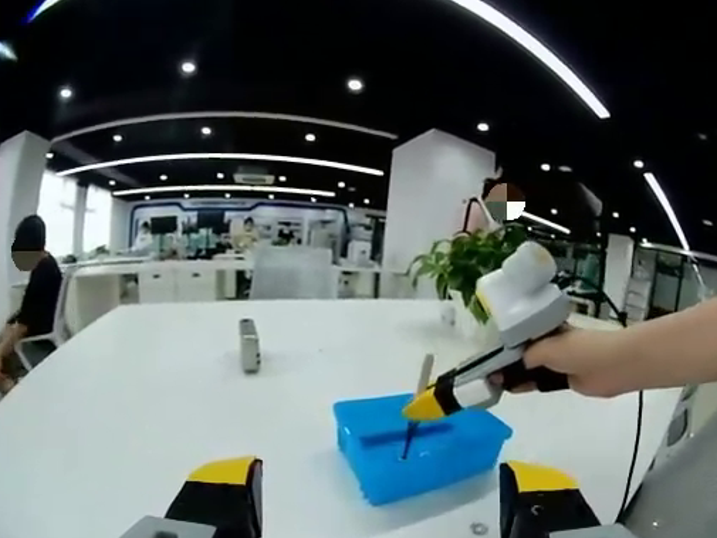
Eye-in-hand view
3D dist the open-topped blue container seen at (460, 462) to the spot at pixel (341, 375):
0.30 metres.
the spot at pixel (348, 190) distance from viewpoint:
5.12 metres.
which farther the spot at pixel (341, 375) vs the open-topped blue container seen at (460, 462):
The spot at pixel (341, 375).
the spot at pixel (335, 169) depth (from camera):
5.06 metres.
